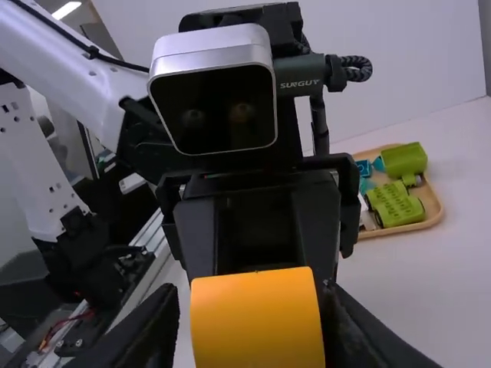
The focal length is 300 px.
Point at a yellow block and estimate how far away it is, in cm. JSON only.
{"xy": [256, 320], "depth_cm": 7.1}
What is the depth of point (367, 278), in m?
0.376
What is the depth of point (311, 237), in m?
0.117
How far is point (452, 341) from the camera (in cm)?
27.7
